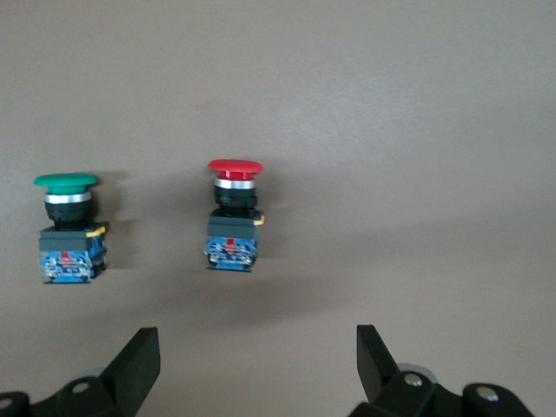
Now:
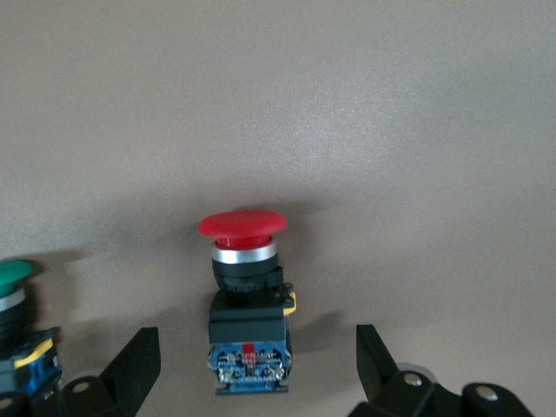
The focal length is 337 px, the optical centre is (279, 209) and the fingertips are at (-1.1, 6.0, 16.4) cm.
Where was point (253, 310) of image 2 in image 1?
[236, 219]
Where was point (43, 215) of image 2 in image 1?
[105, 146]
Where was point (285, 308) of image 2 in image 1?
[255, 221]
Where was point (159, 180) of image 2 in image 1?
[185, 133]
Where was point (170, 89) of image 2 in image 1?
[199, 73]
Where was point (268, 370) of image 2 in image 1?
[240, 257]
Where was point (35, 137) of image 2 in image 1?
[105, 94]
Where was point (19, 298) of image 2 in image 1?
[88, 197]
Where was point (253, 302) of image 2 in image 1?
[236, 214]
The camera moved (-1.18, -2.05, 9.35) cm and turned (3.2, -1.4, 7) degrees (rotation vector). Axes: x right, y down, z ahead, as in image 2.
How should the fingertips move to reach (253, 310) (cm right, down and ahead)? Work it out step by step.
In image 1: (236, 219)
Lens distortion: small
Corrected for the turn = (236, 219) rotated by (-3.2, 1.4, -7) degrees = (247, 242)
Shift in y = 242 − 310 = -68 px
Pixels from centre = 242 − 209 = 33 px
Depth = (focal length × move down − pixels from centre × move ahead) / shift = (337 × (-2.05) − 33 × 9.35) / (-68) = (-690.85 − 308.55) / (-68) = -999.4 / (-68) = 14.7 cm
Right of the camera = (x − centre x) × depth / focal length = (253 − 279) × 14.7 / 337 = -1.1 cm
Down from the camera = (y − centre y) × depth / focal length = (310 − 209) × 14.7 / 337 = 4.4 cm
Offset = (right, down, depth) − fingertips = (-1.1, 4.4, 14.7) − (-1.1, 6.0, 16.4) = (0.0, -1.6, -1.7) cm
Would the fingertips close on that exact spot? maybe
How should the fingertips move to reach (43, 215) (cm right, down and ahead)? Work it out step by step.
In image 1: (105, 146)
Lens distortion: small
Corrected for the turn = (105, 146) rotated by (-3.2, 1.4, -7) degrees = (111, 187)
Shift in x = 111 − 43 = 68 px
Pixels from centre = 111 − 279 = -168 px
Depth = (focal length × move right − pixels from centre × move ahead) / shift = (337 × (-1.18) − (-168) × 9.35) / 68 = (-397.66 − (-1570.8)) / 68 = 1173.14 / 68 = 17.3 cm
Right of the camera ≈ -12.3 cm
Down from the camera ≈ 0.3 cm
Offset = (right, down, depth) − fingertips = (-12.3, 0.3, 17.3) − (-1.1, 6.0, 16.4) = (-11.2, -5.7, 0.9) cm
Would the fingertips close on that exact spot? no
